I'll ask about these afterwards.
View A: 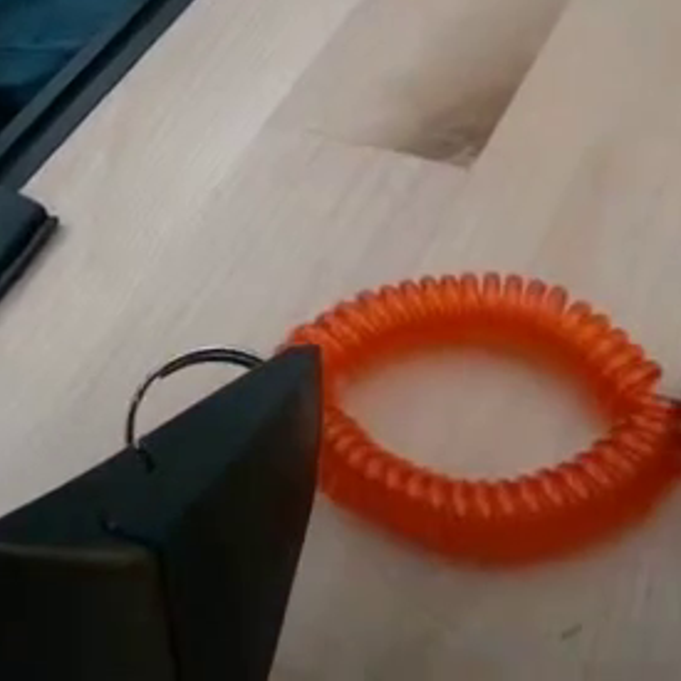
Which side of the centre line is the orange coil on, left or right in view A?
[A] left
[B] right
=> B
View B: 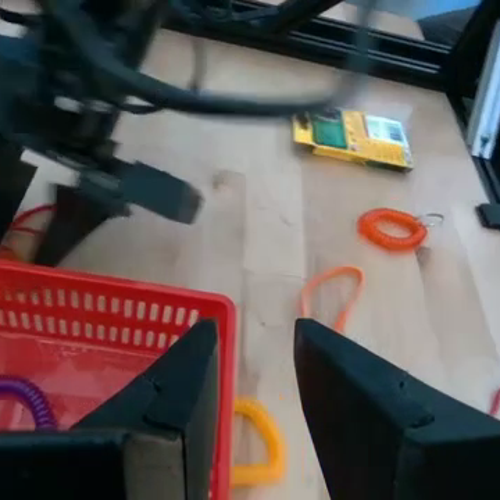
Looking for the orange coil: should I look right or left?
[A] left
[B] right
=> B
